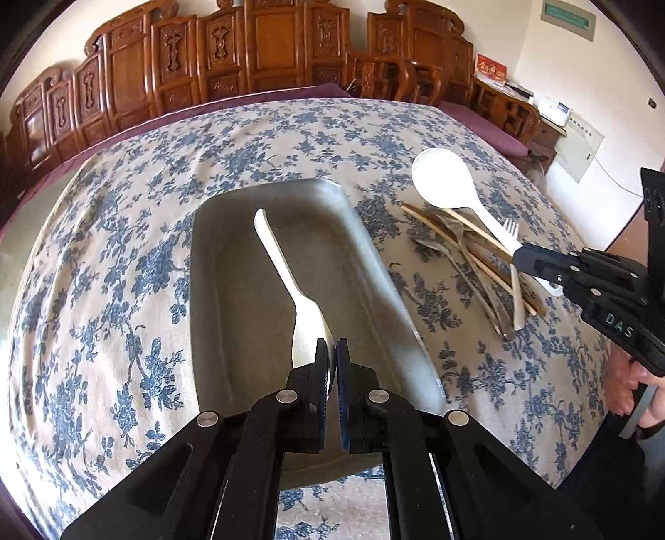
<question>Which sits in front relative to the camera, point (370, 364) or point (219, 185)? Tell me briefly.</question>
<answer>Of point (370, 364) and point (219, 185), nearest the camera position is point (370, 364).</answer>
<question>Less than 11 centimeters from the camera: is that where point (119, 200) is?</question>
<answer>no</answer>
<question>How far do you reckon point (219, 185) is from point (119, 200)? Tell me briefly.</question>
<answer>The real-world distance between point (219, 185) and point (119, 200) is approximately 17.2 centimeters.</answer>
